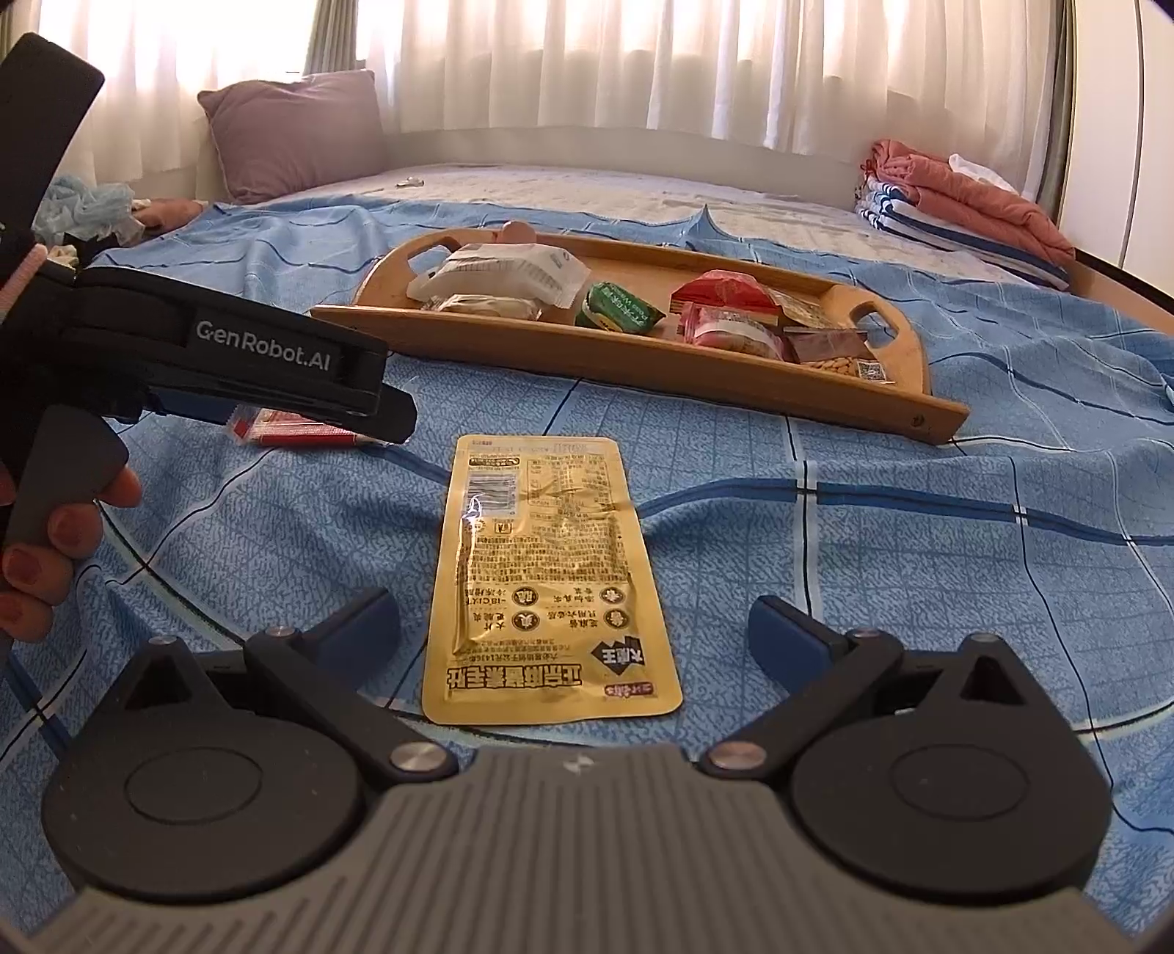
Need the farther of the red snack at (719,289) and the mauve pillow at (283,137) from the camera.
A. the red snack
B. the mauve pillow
B
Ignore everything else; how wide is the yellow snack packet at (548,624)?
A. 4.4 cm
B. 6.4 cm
B
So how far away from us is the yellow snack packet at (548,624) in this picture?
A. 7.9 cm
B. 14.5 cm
B
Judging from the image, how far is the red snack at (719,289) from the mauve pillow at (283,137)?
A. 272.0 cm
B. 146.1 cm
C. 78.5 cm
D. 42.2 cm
B
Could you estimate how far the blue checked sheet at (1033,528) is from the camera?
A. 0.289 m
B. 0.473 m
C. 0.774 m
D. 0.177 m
D
